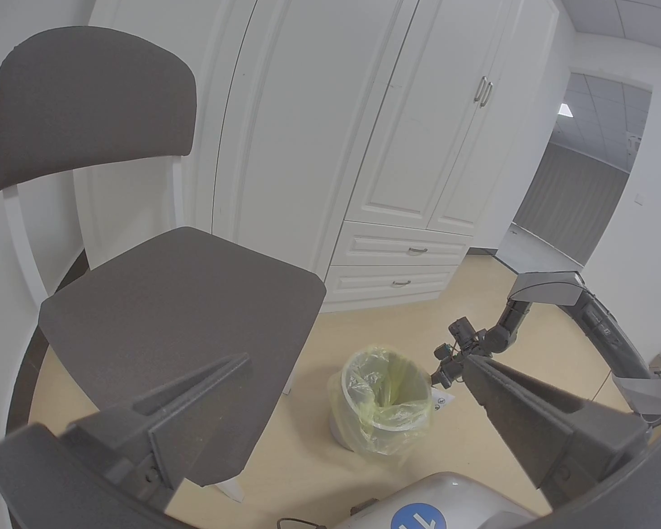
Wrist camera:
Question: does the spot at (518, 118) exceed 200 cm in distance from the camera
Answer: Nope.

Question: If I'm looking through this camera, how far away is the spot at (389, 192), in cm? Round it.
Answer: 76 cm.

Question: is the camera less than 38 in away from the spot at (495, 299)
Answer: Nope.

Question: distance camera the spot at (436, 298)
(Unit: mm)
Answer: 1332 mm.

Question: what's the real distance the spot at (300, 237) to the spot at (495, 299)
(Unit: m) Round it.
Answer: 1.59 m.

